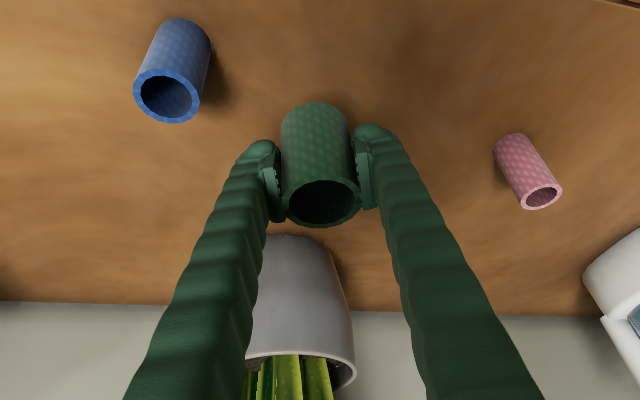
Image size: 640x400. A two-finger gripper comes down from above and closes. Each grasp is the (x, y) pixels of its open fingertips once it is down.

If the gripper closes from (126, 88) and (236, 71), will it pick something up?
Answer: Yes

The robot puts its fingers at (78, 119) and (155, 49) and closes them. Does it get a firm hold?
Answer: No

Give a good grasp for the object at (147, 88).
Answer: [[125, 48], [222, 88]]

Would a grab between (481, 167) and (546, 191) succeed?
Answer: Yes

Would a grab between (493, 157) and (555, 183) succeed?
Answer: Yes

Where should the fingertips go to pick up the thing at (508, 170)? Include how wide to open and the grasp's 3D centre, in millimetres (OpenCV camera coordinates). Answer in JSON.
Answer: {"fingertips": [[494, 186], [557, 154]], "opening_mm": 53, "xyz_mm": [175, -25, 329]}

